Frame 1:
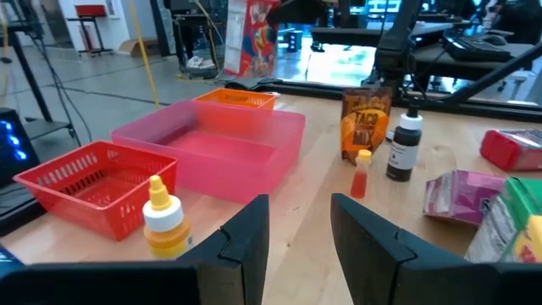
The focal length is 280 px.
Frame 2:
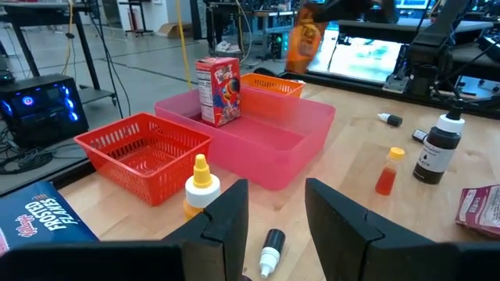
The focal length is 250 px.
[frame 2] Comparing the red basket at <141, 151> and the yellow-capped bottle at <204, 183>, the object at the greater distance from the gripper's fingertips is the red basket.
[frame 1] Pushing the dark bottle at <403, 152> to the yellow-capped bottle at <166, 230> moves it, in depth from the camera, closer
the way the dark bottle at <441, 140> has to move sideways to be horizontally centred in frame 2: left.
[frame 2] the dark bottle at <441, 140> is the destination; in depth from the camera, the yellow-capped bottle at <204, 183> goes farther
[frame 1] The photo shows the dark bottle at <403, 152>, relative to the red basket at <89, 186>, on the right.
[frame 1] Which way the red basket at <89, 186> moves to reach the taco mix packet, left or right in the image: right.
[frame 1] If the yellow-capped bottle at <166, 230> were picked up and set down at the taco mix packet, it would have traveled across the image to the right.
